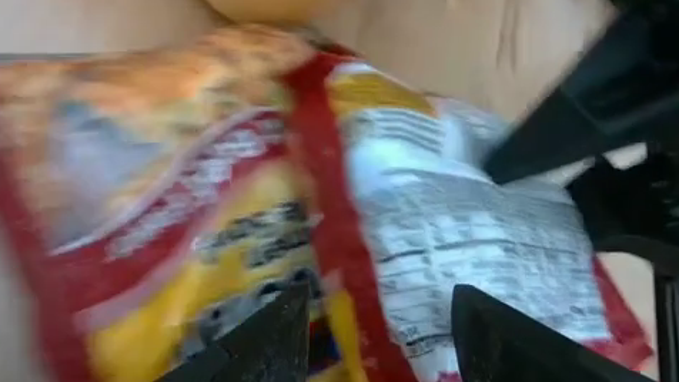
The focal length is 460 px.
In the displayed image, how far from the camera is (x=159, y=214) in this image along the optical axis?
0.128 m

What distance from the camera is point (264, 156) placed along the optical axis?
14.6 centimetres

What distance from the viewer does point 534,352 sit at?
70mm

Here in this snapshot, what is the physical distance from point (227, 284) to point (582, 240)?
152 mm

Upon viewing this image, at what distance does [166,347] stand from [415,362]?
0.069 metres

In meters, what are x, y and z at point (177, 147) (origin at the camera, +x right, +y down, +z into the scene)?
(-0.047, -0.012, 0.135)

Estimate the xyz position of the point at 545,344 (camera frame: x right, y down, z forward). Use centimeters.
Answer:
(3.3, 2.5, 7.2)

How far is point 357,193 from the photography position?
0.141 metres

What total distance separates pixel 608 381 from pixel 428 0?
0.265 metres

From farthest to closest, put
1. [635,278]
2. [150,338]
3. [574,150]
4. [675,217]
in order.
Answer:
[635,278]
[675,217]
[574,150]
[150,338]

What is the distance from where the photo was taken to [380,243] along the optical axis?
0.135 m

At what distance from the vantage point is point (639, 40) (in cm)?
16.0

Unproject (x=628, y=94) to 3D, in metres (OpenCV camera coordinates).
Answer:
(0.098, -0.032, 0.159)

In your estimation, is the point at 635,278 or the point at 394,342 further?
the point at 635,278

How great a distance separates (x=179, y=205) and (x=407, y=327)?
7.3 centimetres

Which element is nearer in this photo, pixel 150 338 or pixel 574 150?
pixel 150 338

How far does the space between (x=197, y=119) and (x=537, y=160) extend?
0.116 metres

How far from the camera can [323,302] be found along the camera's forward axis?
14.0cm

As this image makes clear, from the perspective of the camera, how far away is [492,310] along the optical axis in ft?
0.288

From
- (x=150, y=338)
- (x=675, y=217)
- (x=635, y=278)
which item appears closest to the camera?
(x=150, y=338)

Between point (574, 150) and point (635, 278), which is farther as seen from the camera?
point (635, 278)

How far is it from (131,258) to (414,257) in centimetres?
7.9

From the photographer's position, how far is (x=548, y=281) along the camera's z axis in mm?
170
